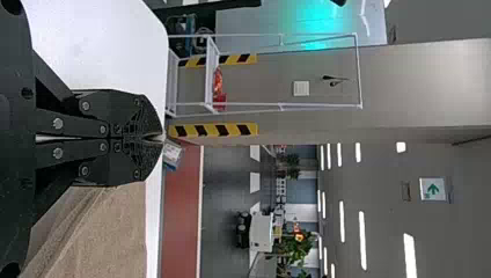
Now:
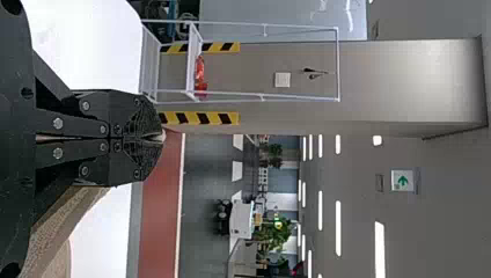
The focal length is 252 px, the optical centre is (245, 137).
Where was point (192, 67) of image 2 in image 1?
[210, 80]
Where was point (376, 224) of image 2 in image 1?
[406, 236]
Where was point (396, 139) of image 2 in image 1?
[422, 145]
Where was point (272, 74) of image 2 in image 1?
[291, 83]
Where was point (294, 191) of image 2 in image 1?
[313, 202]
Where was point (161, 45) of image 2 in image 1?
[179, 60]
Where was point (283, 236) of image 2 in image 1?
[303, 249]
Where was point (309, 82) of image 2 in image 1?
[329, 90]
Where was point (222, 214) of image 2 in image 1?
[242, 227]
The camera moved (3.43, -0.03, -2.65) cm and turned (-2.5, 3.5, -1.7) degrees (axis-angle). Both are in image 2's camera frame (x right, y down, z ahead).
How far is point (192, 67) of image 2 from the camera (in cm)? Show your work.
Same point in image 1: (210, 80)
Lens distortion: small
Corrected for the turn = (210, 80) rotated by (2.5, -3.5, 1.7) degrees = (196, 66)
Disparity in x = 196 - 192 = 4 px, too small to triangulate
Depth ~ 190.2 cm
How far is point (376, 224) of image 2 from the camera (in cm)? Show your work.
Same point in image 1: (406, 236)
Lens distortion: small
Corrected for the turn = (406, 236) rotated by (2.5, -3.5, 1.7) degrees = (380, 225)
Disparity in x = 380 - 376 = 4 px, too small to triangulate
Depth ~ 377.1 cm
